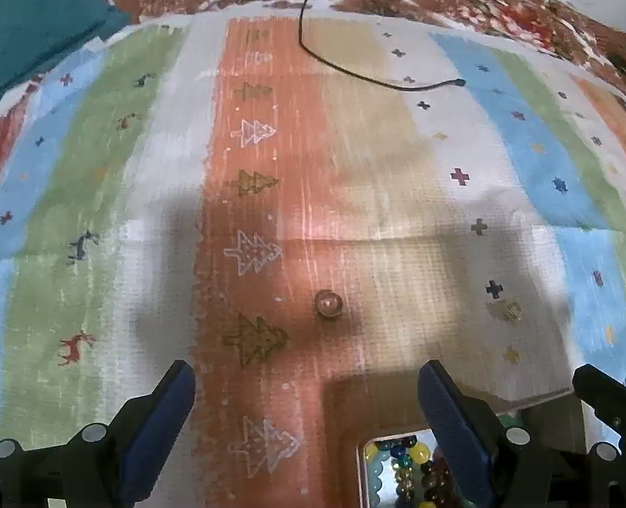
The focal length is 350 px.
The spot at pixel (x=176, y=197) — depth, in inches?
About 10.4 inches from the camera.

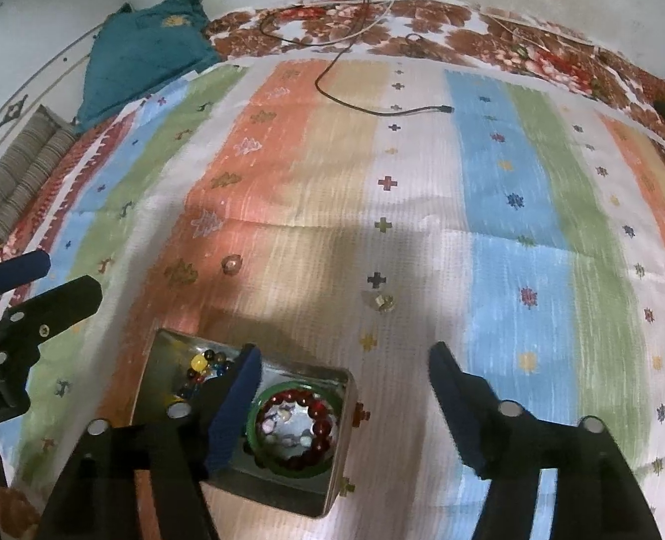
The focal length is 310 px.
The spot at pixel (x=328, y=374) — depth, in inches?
About 7.0 inches from the camera.

